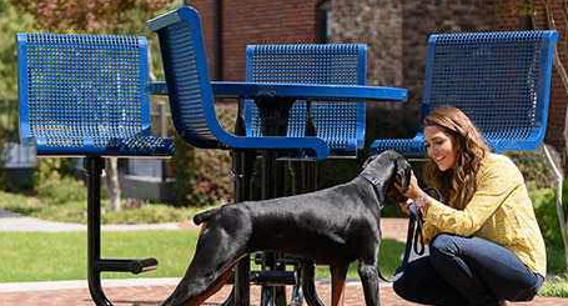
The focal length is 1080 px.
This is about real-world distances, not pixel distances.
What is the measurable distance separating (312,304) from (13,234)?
804 centimetres

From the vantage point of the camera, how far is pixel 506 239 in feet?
17.5

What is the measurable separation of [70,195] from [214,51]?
6249mm

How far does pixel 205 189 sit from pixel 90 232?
1006 cm

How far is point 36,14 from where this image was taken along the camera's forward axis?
16807 millimetres

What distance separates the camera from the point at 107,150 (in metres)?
6.14

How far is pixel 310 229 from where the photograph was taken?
4927 millimetres

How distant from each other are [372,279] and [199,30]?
1455mm

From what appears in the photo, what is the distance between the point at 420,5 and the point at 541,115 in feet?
33.6

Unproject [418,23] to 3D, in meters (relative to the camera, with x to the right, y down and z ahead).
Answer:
(2.05, -1.97, 16.34)

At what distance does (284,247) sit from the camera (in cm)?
494

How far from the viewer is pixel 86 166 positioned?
20.6ft

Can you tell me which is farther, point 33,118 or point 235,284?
point 33,118

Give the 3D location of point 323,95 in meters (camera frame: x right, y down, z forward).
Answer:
(0.20, -0.29, 5.36)

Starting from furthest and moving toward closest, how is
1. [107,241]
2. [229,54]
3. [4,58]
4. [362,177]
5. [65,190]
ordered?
1. [4,58]
2. [229,54]
3. [65,190]
4. [107,241]
5. [362,177]

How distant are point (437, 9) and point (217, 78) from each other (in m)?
7.99

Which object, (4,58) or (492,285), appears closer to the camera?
(492,285)

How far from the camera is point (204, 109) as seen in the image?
17.2 ft

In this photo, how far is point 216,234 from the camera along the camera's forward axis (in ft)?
15.7

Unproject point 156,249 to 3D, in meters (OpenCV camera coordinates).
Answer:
(-1.40, 1.06, 11.88)

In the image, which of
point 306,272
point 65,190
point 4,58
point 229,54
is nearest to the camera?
point 306,272

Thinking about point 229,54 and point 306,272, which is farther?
point 229,54

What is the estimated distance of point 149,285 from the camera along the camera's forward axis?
324 inches
